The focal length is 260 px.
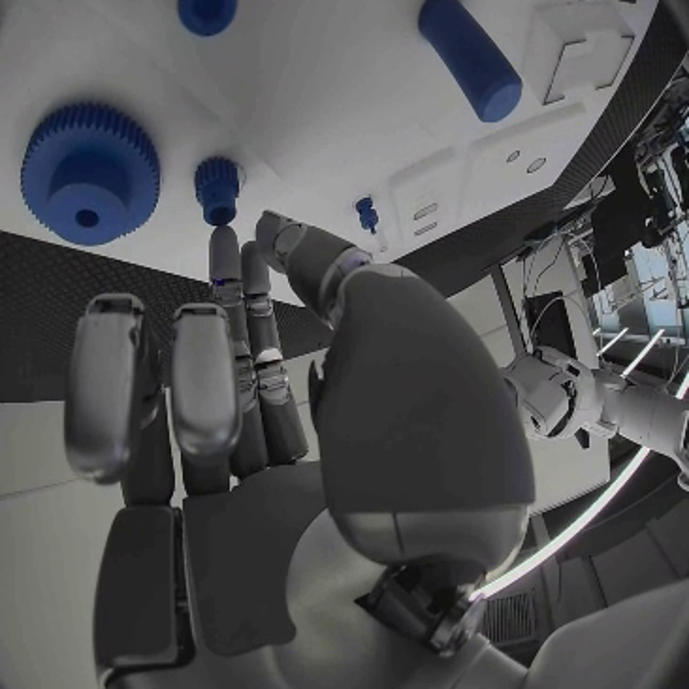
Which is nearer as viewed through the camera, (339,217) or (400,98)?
(400,98)

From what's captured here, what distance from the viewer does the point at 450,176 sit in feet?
0.572

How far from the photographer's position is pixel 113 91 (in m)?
0.045

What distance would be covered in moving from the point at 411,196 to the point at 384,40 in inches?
4.75

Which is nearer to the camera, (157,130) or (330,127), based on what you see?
(157,130)

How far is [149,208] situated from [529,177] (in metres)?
0.327

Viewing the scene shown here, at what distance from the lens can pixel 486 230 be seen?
38.0cm

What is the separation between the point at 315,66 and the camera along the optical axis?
75mm

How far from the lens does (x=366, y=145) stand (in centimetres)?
12.8

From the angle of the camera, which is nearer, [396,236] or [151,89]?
[151,89]

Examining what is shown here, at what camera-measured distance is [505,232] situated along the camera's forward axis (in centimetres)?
44.0

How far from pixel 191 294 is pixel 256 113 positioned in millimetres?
185

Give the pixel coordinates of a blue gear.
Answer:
(93,174)

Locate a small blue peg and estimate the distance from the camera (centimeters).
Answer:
(219, 187), 9.8 centimeters

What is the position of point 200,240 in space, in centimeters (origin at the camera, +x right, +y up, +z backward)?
(-9.7, 5.6, -14.8)

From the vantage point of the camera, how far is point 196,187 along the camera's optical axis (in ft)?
0.331

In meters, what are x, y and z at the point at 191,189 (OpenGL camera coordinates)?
(-0.079, 0.065, -0.107)

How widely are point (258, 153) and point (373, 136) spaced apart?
0.064 m

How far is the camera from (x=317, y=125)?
0.340 ft
